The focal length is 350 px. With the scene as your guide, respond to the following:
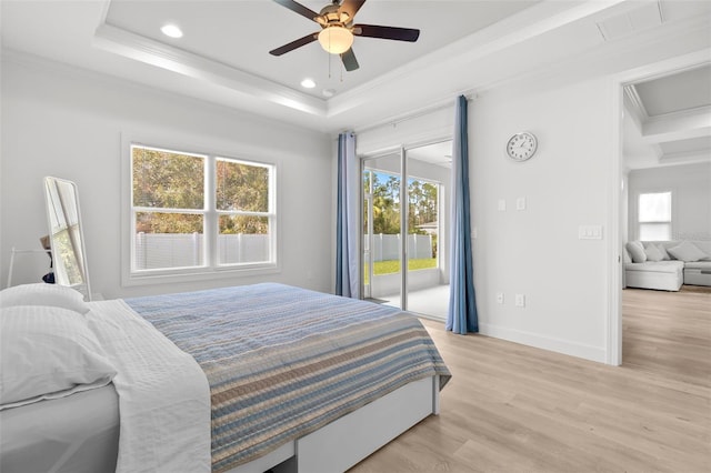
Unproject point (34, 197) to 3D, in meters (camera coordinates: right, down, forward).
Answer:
(-2.83, -0.35, 3.05)

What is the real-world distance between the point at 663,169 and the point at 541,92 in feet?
23.4

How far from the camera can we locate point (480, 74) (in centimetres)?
340

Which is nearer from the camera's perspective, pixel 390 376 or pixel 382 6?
pixel 390 376

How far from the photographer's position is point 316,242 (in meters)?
5.21

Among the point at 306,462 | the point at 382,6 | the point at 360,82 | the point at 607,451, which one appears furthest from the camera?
the point at 360,82

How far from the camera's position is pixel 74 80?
128 inches

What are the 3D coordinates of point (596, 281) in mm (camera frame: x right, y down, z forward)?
(2090, 391, 3010)

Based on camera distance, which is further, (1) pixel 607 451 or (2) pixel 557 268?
(2) pixel 557 268

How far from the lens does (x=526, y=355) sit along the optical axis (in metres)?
3.11

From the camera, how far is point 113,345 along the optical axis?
4.54 feet

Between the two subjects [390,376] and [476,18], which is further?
[476,18]

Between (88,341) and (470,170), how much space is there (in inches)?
143

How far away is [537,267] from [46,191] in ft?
14.6

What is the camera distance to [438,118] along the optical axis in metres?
4.13

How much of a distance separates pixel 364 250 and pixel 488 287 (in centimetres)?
198

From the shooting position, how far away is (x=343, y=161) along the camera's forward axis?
512 cm

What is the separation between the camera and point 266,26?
292 centimetres

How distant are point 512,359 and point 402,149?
2810 mm

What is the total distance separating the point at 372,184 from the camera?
17.0 feet

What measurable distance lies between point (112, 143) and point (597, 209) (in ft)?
15.1

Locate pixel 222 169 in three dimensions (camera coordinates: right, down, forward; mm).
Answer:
(-1656, -838, 4320)

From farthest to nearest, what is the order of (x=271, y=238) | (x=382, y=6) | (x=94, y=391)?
(x=271, y=238), (x=382, y=6), (x=94, y=391)
